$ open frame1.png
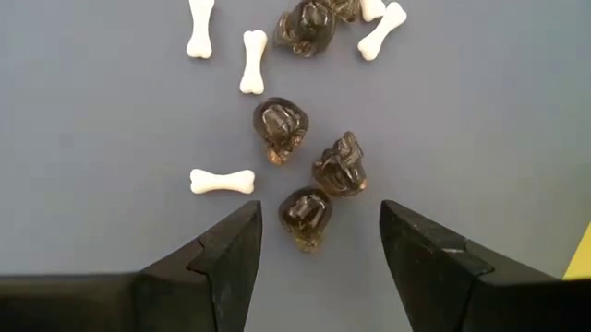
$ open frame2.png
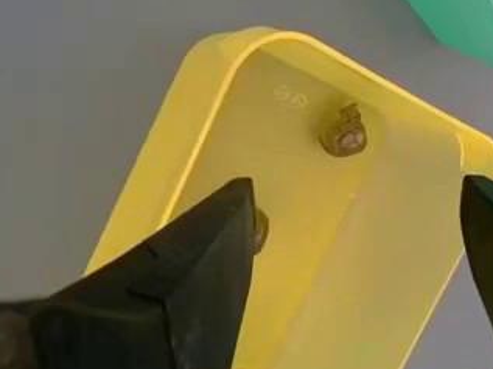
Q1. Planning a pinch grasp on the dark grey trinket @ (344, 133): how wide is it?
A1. 1.9 centimeters, roughly.

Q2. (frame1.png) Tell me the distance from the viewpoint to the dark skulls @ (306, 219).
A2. That's 11.0 centimeters.

